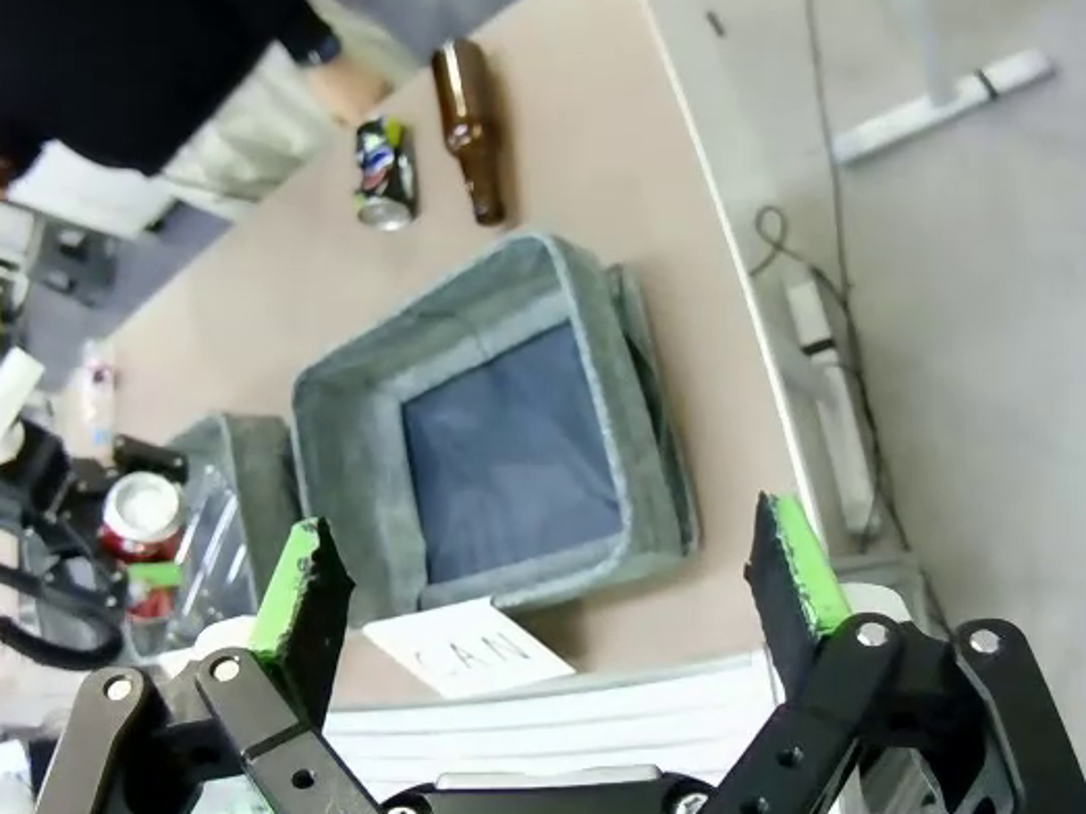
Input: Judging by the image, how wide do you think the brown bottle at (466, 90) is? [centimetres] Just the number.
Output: 4.9
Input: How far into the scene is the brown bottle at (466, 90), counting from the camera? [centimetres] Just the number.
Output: 64.5
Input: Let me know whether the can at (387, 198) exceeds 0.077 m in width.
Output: no
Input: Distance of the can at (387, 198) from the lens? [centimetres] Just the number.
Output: 68.6
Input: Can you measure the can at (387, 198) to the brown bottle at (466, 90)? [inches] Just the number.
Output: 4.9
